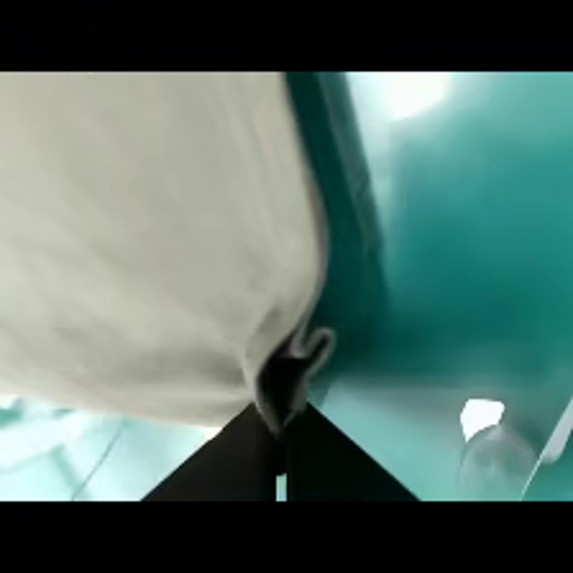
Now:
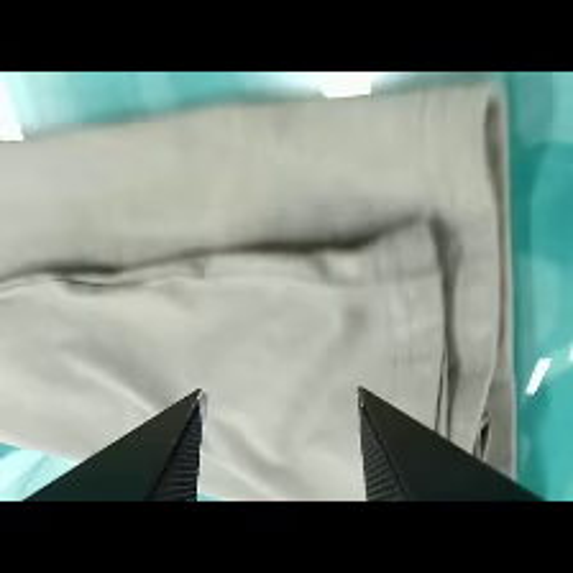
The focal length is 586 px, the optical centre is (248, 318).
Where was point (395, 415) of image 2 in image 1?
on the gripper
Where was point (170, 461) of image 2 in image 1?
on the gripper
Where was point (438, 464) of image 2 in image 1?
on the gripper
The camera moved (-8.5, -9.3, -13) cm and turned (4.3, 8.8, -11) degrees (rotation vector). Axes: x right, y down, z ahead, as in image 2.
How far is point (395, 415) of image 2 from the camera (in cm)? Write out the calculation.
In image 1: it moves with the camera, so can't triangulate
Estimated depth ≈ 15.1 cm
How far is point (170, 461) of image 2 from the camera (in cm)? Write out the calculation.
In image 1: it moves with the camera, so can't triangulate
Estimated depth ≈ 12.7 cm
